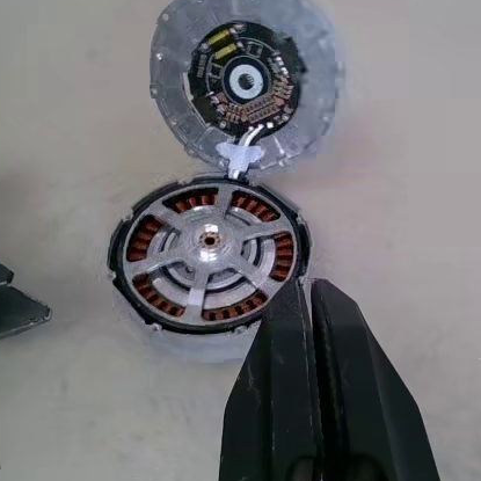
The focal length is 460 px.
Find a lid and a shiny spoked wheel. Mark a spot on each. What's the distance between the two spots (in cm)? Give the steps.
Lid: at (246, 71), depth ≈ 20.3 cm
Shiny spoked wheel: at (205, 250), depth ≈ 20.9 cm
Offset across the image ≈ 8.2 cm
Depth offset = 20.9 − 20.3 = 0.6 cm
Straight-line distance = √(offset across the image² + depth offset²) = √(8.2² + 0.6²) = 8.2 cm
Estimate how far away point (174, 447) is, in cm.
18.5
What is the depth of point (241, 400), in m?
0.070
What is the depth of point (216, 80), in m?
0.207
